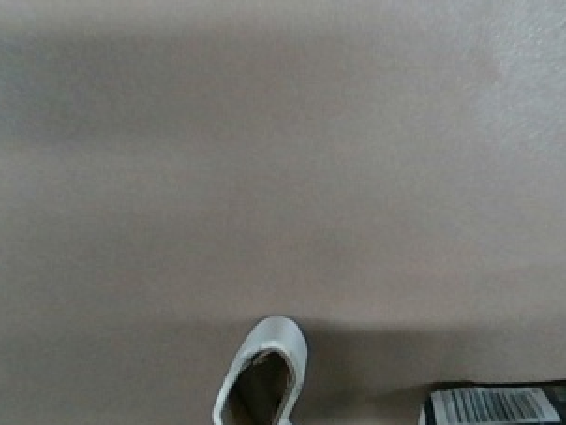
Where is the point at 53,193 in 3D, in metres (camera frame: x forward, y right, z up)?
(0.200, -0.061, 0.005)

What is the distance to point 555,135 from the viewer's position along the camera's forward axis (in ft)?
0.610

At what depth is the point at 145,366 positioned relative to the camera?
0.207m

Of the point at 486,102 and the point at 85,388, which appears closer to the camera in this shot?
the point at 486,102

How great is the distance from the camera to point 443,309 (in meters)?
0.197

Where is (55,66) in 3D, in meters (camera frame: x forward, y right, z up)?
(0.193, -0.059, 0.038)

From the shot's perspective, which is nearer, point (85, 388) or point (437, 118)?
point (437, 118)

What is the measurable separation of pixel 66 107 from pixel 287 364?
3.51 inches

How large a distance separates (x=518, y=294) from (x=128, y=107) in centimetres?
11.6

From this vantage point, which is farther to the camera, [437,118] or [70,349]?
[70,349]

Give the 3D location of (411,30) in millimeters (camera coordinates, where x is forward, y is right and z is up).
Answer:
(184, 33, 47)

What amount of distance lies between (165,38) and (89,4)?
22mm

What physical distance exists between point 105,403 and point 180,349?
0.027 metres

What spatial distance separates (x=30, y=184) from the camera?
200mm

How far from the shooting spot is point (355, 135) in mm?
190

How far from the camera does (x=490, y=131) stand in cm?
18.7

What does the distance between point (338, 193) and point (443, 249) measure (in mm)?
32

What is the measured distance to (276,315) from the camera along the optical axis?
202mm

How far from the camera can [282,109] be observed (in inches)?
7.50

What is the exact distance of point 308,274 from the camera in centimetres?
19.8

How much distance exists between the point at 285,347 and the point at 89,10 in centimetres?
10.1
